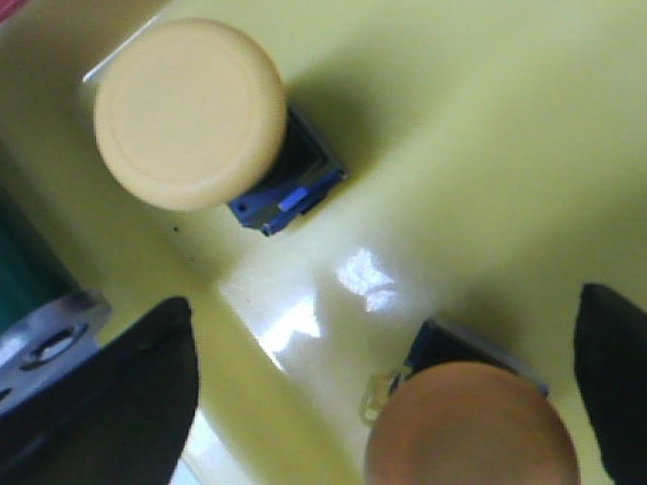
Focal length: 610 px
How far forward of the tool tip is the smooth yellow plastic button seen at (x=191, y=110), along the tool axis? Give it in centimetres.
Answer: Approx. 2.1 centimetres.
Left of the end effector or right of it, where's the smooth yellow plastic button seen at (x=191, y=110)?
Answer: Left.
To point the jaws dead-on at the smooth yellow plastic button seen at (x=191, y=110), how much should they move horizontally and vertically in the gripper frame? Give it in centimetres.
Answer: 4.1 centimetres left, 3.9 centimetres up.
